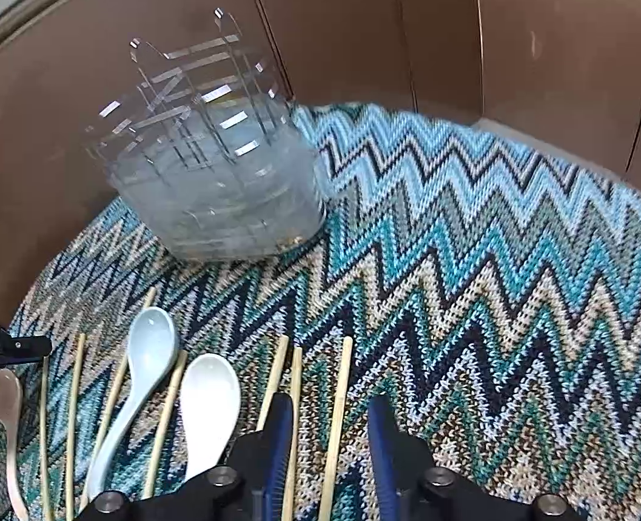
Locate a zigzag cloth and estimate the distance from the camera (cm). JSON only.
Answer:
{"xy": [503, 321], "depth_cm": 19.6}

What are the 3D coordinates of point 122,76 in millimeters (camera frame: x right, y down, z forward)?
(-243, -236, 377)

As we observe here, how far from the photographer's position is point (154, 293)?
11.34 inches

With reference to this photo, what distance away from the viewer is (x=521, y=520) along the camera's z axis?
57 mm

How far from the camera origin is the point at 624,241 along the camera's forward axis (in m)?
0.205

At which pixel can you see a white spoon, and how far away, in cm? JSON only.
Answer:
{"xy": [209, 412], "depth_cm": 19.6}

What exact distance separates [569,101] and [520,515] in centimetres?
98.5

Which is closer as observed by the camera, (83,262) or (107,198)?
(83,262)

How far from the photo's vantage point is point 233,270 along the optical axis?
27.9 cm

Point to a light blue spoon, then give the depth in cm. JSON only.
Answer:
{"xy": [139, 381], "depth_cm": 22.6}

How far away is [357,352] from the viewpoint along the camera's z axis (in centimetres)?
21.0

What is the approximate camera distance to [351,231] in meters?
0.273

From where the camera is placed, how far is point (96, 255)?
1.167 feet

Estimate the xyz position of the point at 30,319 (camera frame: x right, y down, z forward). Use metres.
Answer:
(-0.325, 0.054, 0.323)

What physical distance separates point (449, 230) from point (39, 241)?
0.480m

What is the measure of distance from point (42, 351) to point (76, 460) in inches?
4.53

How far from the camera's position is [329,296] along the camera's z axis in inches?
9.44

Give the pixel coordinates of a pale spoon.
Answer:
[9,430]

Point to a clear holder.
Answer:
(218, 181)

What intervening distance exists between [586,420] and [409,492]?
14.2 centimetres

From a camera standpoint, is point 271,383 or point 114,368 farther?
point 114,368
